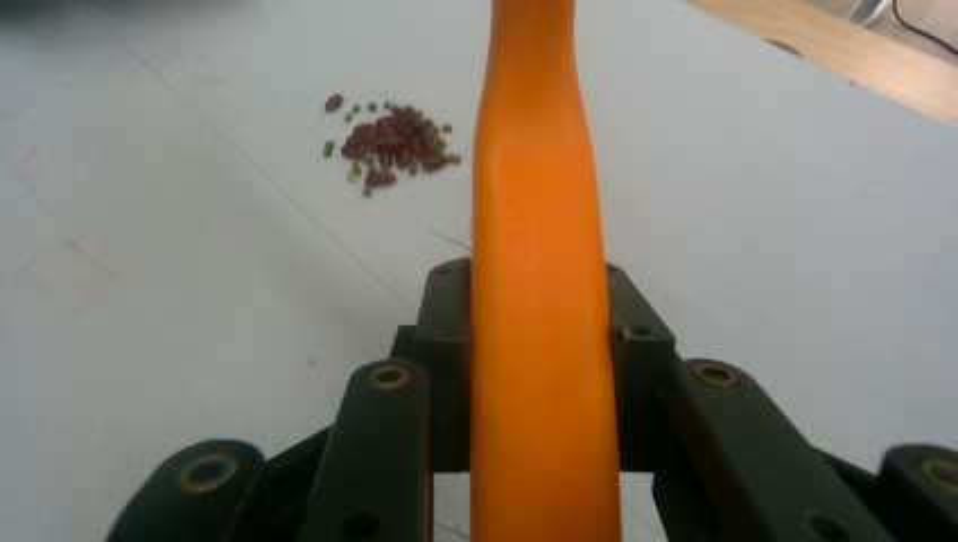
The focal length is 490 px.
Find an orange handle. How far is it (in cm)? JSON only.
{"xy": [543, 396], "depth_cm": 7.5}
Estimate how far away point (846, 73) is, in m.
0.346
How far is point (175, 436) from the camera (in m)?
0.197
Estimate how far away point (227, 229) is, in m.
0.247
